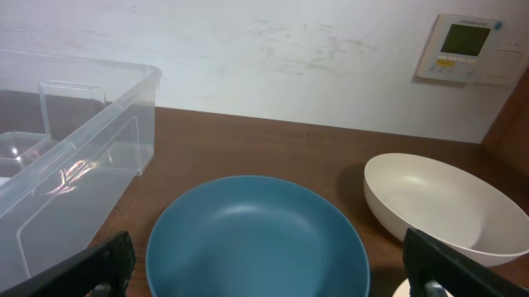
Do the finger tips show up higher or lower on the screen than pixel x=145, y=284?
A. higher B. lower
A.
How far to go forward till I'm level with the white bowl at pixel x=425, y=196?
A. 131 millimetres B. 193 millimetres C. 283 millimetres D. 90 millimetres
C.
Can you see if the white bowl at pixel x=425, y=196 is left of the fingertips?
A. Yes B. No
B.
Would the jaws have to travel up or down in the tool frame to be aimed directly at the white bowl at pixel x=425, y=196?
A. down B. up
A.
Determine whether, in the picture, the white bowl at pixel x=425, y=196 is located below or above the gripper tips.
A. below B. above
B.
